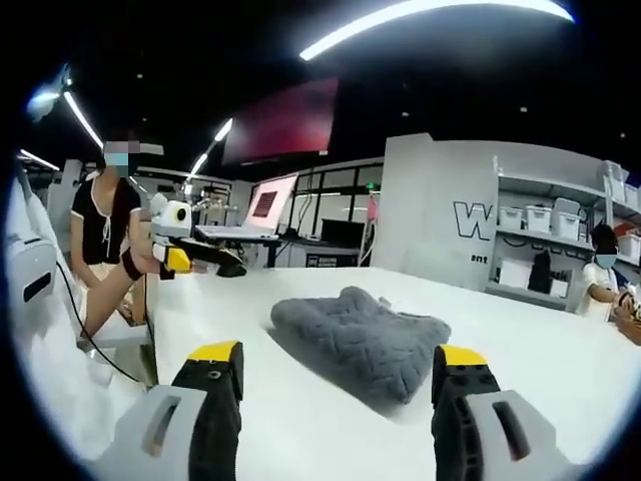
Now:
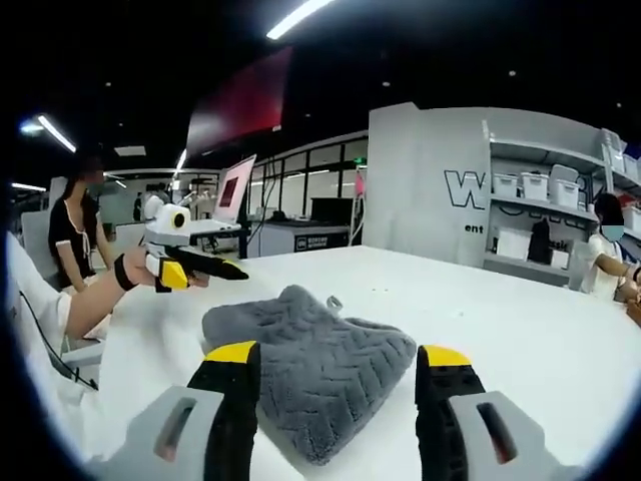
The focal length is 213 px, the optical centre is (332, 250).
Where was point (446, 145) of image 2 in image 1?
[457, 177]
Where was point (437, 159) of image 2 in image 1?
[447, 190]
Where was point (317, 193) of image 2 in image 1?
[328, 215]
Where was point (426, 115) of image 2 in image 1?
[439, 147]
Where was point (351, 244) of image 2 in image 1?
[360, 266]
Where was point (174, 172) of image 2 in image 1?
[188, 177]
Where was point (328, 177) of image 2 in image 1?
[339, 200]
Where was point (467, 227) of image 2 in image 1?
[472, 257]
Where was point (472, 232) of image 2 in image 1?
[476, 262]
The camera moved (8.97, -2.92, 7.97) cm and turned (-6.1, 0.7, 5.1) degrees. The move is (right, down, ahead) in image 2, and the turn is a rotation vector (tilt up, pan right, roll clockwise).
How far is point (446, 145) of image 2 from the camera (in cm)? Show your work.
Same point in image 1: (457, 177)
Lens distortion: too large to triangulate
Depth: about 224.6 cm
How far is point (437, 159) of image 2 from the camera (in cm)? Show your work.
Same point in image 1: (447, 190)
Lens distortion: too large to triangulate
Depth: about 236.7 cm
